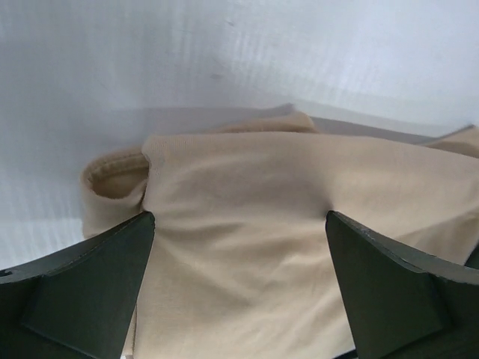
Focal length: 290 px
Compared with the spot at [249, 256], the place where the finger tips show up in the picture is higher.
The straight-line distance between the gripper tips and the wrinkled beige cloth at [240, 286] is 5 cm.
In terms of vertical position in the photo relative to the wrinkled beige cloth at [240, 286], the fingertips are further up.
